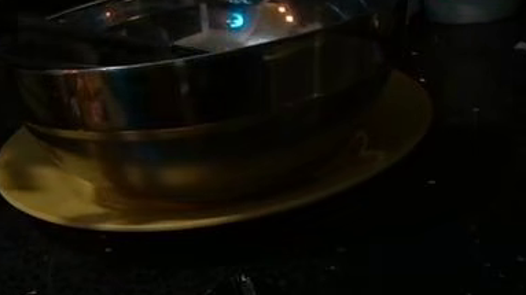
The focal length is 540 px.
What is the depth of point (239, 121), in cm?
18.3
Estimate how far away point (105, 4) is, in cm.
28.2
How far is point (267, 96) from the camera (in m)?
0.18
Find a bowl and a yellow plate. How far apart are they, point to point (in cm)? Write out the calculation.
Bowl: at (210, 91), depth: about 17.6 cm
Yellow plate: at (30, 181), depth: about 24.8 cm
Difference in the image plane: about 8.5 cm
Depth difference = 24.8 - 17.6 = 7.2 cm
Straight-line distance = sqrt(difference in the image plane^2 + depth difference^2) = sqrt(8.5^2 + 7.2^2) = 11.1 cm
